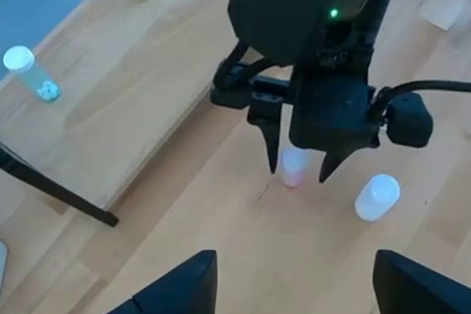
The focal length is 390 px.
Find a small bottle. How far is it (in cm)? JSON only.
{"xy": [19, 63], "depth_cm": 37.1}
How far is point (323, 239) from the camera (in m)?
0.423
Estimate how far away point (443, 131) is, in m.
0.457
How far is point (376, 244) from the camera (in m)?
0.420
